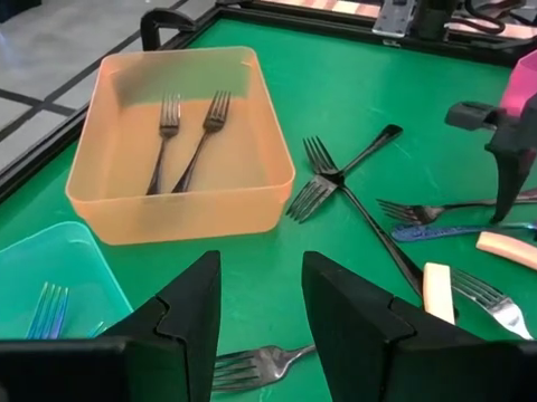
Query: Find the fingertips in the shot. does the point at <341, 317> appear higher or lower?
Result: lower
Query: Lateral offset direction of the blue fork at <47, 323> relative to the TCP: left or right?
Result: left
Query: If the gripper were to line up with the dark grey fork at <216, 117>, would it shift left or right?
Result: left
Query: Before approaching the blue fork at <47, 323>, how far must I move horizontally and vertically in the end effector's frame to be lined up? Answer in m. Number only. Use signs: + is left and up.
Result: (0.147, -0.121)
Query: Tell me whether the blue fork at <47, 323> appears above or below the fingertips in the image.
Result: below
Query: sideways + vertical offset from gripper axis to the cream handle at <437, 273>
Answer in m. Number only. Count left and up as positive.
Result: (-0.156, -0.093)
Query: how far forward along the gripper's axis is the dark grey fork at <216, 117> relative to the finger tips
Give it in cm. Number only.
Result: 35.8
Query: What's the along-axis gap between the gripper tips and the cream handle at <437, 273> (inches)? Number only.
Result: 6.1
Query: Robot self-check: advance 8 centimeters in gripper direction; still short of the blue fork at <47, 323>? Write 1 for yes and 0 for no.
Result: 1
